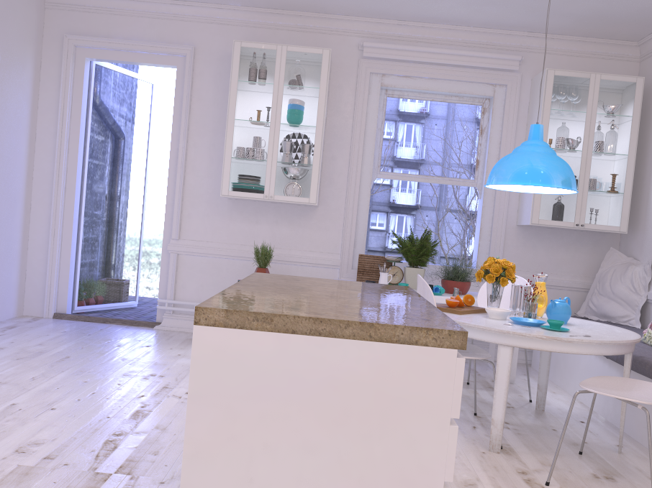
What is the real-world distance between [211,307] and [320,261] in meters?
4.24

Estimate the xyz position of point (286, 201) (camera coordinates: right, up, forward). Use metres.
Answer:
(-0.33, 0.36, 5.39)

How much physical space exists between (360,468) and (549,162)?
9.11ft

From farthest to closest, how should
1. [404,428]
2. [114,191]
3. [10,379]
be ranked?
[114,191], [10,379], [404,428]

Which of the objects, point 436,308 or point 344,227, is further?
point 344,227

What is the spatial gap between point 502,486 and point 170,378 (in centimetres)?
221

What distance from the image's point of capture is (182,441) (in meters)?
2.96

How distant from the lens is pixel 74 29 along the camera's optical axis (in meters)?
5.76

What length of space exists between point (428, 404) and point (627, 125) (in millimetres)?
4651

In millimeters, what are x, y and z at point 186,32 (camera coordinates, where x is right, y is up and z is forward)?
(-1246, 1893, 5749)

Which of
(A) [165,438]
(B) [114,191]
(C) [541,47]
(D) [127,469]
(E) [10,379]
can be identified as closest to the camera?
(D) [127,469]

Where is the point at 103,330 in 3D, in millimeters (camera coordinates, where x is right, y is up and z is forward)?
(-1904, -745, 5445)

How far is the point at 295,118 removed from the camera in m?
5.36

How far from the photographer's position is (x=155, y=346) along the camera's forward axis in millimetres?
4998

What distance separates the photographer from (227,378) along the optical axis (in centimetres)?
152

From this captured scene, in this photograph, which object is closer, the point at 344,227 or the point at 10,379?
the point at 10,379

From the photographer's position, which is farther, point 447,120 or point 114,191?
point 114,191

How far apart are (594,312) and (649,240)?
2.43ft

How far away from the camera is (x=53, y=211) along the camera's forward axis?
577 centimetres

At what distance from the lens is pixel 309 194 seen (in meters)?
5.38

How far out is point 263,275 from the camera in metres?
2.55

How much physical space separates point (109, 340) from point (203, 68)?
2.52 meters

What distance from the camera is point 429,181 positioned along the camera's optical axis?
5.89m
